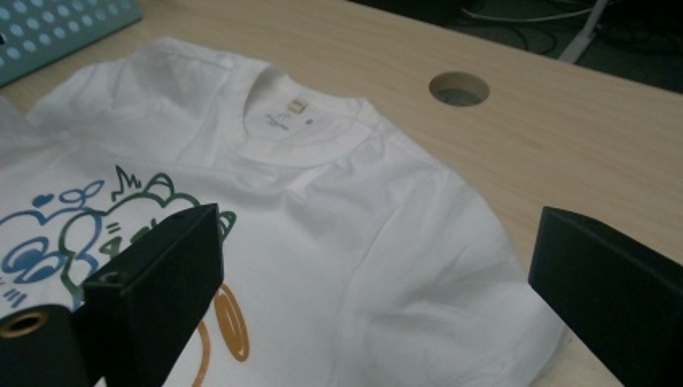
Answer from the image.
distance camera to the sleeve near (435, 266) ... 18.6 centimetres
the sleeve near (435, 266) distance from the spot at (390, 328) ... 4.0 centimetres
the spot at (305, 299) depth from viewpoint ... 18.5 centimetres
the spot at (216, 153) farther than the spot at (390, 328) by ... 8.6 centimetres
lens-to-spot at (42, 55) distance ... 35.1 centimetres
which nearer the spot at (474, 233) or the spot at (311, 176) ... The spot at (474, 233)
